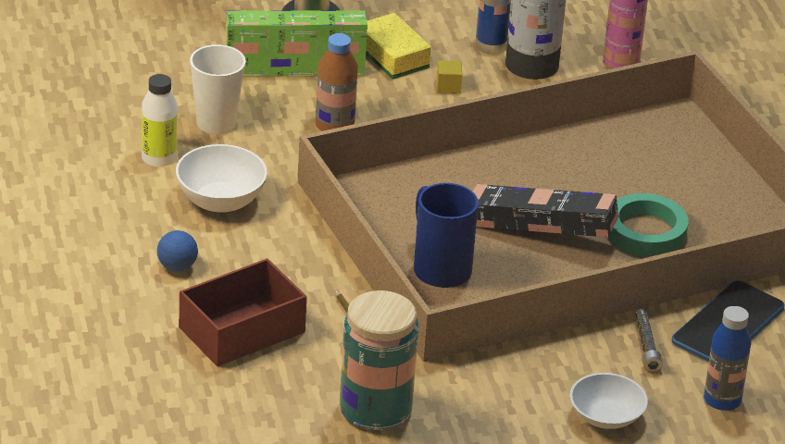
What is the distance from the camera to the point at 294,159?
4.16 metres

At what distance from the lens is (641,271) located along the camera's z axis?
3904 mm

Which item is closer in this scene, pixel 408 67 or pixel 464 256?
pixel 464 256

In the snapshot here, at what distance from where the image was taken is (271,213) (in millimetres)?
4060

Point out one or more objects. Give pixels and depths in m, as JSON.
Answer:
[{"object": "phone", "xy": [712, 316], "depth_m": 3.924}, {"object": "sponge", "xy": [396, 46], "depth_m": 4.321}]

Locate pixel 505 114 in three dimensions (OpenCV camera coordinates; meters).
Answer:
(0.154, -0.146, 4.196)

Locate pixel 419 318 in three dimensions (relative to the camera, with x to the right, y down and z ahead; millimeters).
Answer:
(34, 119, 3814)

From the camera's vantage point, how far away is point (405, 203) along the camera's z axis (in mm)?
4089

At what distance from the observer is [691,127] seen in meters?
4.27

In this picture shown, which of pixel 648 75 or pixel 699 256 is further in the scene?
pixel 648 75

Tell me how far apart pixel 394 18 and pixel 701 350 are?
78.0 cm

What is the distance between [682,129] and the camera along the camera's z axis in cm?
426.1

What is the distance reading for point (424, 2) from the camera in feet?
14.71

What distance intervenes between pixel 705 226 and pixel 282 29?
25.67 inches

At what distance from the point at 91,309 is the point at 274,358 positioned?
0.807ft

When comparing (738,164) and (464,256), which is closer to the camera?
(464,256)

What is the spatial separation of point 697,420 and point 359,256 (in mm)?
496

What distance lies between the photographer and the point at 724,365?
147.66 inches
